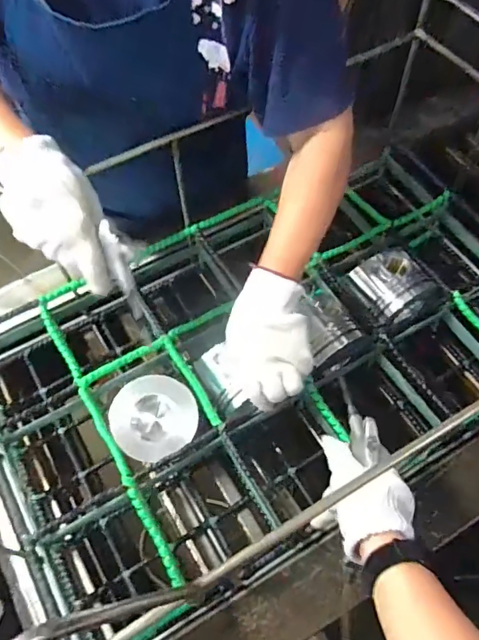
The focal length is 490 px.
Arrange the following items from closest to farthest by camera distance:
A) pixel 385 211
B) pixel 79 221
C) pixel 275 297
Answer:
pixel 79 221 → pixel 275 297 → pixel 385 211

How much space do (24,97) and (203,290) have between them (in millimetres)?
379

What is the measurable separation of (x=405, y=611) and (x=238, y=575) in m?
0.259

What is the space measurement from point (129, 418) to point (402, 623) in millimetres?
394

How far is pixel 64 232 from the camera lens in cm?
53.4

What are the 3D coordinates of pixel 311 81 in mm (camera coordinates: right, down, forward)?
(80, -258, 569)

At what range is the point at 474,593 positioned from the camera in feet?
3.476

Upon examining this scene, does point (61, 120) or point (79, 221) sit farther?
point (61, 120)

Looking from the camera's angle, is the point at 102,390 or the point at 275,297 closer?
the point at 275,297

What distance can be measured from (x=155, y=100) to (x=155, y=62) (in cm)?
4.8

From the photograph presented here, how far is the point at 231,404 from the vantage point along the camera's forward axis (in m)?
0.634

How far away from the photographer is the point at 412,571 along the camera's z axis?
401mm

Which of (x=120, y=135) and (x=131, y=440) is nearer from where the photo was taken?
(x=131, y=440)

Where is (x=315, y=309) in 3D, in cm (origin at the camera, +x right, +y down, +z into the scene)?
(10.7, -1.0, 68.5)

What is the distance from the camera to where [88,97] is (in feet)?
2.115

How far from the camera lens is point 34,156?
521 mm

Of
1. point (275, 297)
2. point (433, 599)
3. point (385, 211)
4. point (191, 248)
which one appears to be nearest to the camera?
point (433, 599)

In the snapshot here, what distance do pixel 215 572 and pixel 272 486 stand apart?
1.017 feet

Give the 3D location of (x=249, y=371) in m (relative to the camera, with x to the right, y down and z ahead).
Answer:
(0.013, 0.066, 0.588)

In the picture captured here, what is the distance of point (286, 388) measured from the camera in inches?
22.74

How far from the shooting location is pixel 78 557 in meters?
0.622

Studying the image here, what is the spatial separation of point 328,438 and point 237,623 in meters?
0.249

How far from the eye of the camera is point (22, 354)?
2.630 ft
